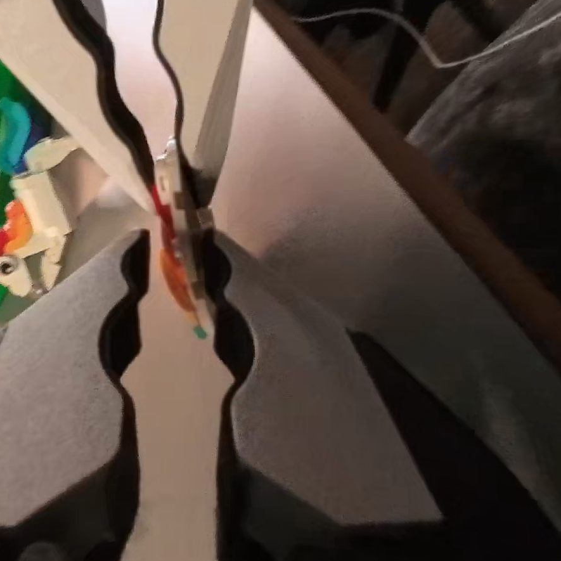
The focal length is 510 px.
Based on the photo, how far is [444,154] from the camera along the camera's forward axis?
1.053 ft

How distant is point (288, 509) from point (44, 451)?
0.114ft

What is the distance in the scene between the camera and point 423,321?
0.421ft

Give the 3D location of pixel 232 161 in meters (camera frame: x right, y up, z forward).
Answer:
(-0.022, 0.049, 0.209)

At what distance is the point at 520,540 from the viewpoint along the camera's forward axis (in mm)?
69

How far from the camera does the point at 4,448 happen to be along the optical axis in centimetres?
6.6

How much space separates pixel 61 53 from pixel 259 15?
122 millimetres

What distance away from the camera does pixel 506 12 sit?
3.436 ft

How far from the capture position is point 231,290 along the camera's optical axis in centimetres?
10.8

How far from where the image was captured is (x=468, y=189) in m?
0.309

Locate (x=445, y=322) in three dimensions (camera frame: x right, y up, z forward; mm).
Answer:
(35, -9, 124)

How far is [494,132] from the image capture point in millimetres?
296

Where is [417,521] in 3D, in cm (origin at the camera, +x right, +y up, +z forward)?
(1.6, -3.0, 6.9)

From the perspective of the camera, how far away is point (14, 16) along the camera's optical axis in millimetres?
106
